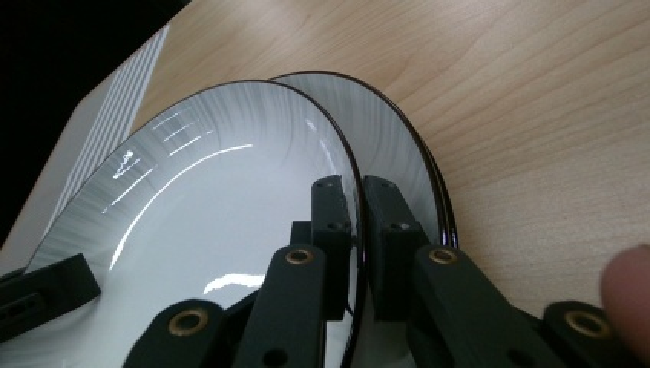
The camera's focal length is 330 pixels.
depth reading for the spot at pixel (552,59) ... 12.8cm
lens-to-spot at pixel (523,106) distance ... 12.7cm
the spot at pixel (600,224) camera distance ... 9.8cm
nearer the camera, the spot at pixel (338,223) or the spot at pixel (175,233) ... the spot at pixel (338,223)
